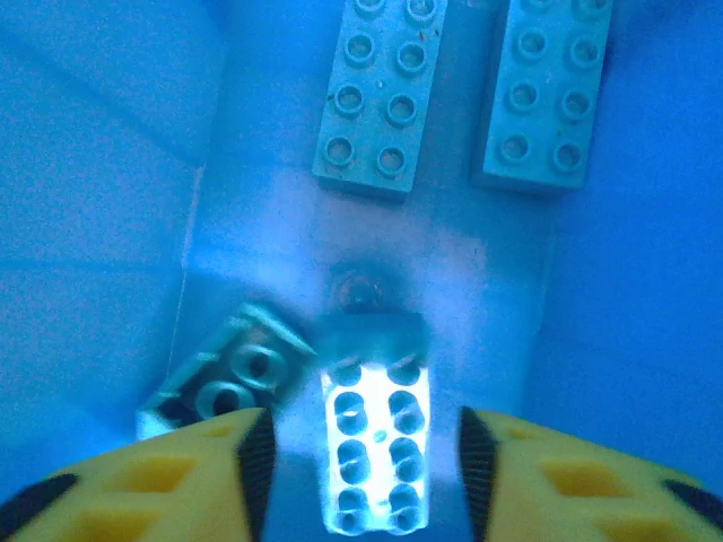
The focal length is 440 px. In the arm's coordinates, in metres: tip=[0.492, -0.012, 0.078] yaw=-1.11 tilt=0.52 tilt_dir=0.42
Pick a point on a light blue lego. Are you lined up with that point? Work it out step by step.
Light blue lego: pixel (388, 47)
Going straight down, the gripper lands at: (365, 398)
Offset right in the image ≈ 0.007 m
Offset up in the image ≈ 0.106 m
Image right, in the arm's axes = (cos(yaw), sin(yaw)) = (cos(-1.11), sin(-1.11)) = (0.445, -0.896)
Image up, in the arm's axes = (-sin(yaw), cos(yaw)) = (0.896, 0.445)
Move = offset right * image right + offset up * image up = 0.007 * (0.445, -0.896) + 0.106 * (0.896, 0.445) = (0.098, 0.041) m
Goal = tip + move = (0.492, -0.012) + (0.098, 0.041) = (0.590, 0.029) m
Distance to move = sqrt(0.098^2 + 0.041^2) = 0.106 m
Lined up (within 0.02 m)? 0.106 >= 0.02, so no
